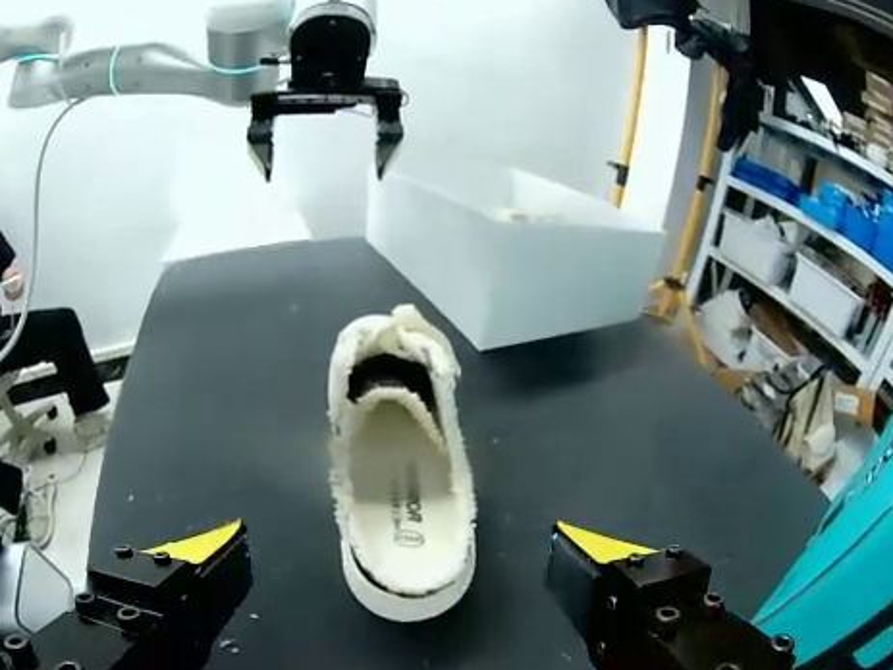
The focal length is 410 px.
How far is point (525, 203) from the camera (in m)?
0.67
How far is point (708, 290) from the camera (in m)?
1.99
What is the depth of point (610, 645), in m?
0.07
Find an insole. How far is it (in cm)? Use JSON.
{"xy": [411, 547], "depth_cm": 19.8}
